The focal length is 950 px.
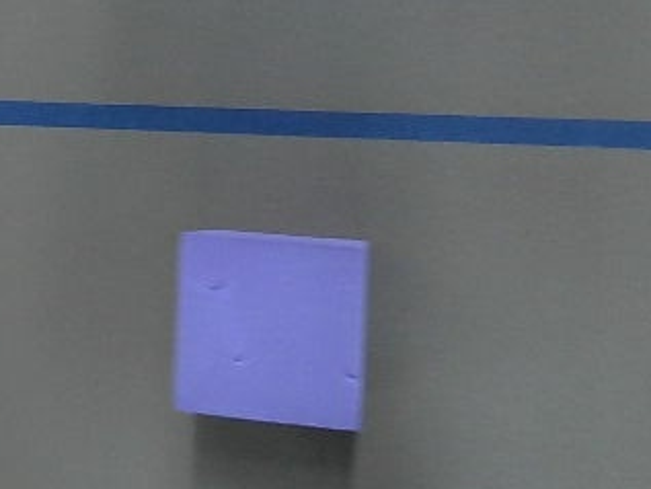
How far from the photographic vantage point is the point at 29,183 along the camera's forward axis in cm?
37.7

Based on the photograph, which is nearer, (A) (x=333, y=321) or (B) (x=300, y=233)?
(A) (x=333, y=321)

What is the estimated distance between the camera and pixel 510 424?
36.8 cm

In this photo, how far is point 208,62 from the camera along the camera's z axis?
371 millimetres

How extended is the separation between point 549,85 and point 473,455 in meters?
0.14

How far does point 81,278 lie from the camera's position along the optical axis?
37.7cm

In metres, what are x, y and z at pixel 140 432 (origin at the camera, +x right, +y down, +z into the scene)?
(-0.074, 0.076, 0.378)

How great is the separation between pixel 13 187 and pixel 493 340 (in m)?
0.20

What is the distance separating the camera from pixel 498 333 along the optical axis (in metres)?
0.37

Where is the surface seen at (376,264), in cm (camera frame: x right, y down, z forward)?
(1.9, 0.7, 36.9)

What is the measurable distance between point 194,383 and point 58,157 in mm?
122

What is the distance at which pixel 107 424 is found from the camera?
0.38m

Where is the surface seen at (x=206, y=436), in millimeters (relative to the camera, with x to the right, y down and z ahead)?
(-47, 77, 376)

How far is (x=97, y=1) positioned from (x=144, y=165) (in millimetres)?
69

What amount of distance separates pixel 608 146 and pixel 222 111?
0.471 feet

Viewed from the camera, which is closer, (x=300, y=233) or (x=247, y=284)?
(x=247, y=284)

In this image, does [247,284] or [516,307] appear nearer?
[247,284]

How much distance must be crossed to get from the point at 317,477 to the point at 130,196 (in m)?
0.13

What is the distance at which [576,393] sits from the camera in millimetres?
366

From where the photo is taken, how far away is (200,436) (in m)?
0.38

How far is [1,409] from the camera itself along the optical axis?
0.38 metres
